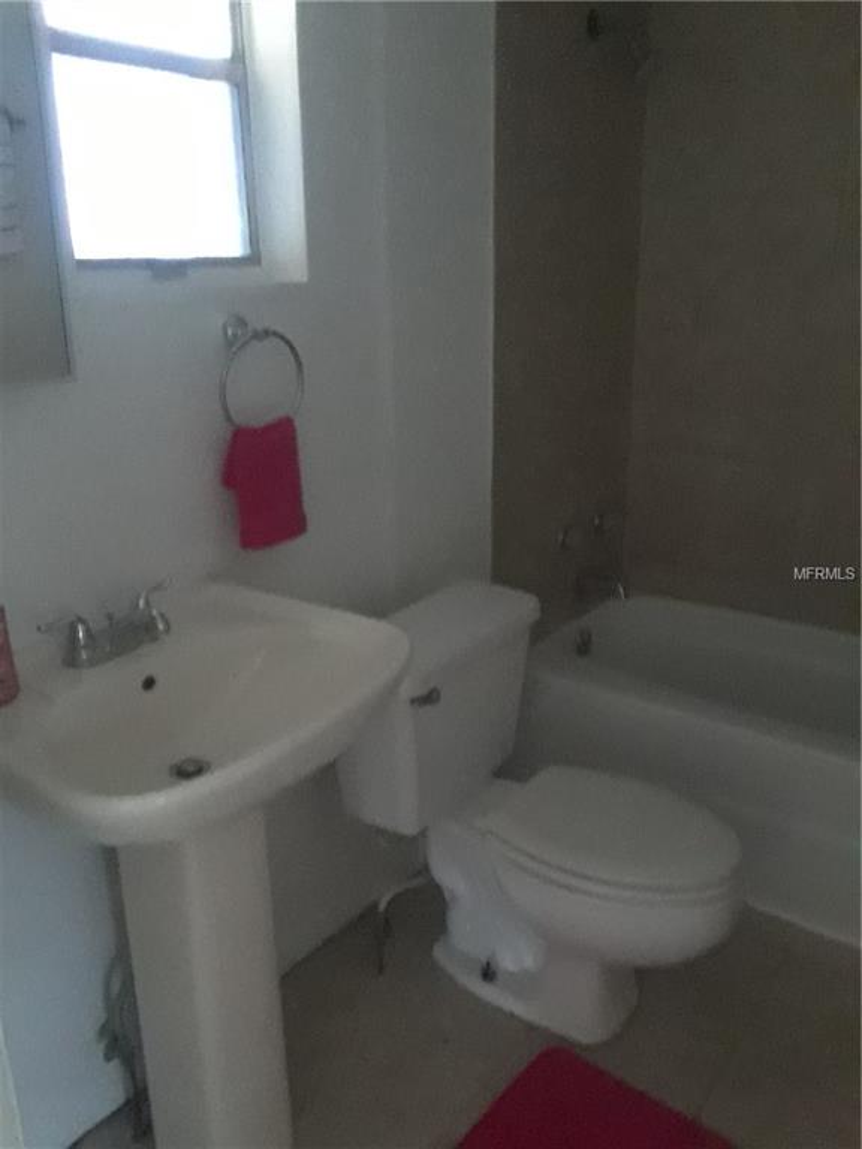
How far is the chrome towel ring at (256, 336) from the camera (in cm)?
159.5
